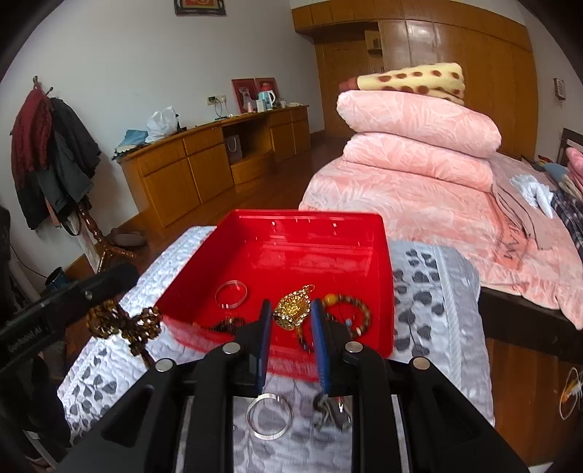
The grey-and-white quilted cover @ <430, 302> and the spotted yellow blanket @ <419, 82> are 0.795 m apart.
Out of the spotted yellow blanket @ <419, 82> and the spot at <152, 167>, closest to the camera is the spotted yellow blanket @ <419, 82>.
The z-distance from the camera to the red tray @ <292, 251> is 0.376 m.
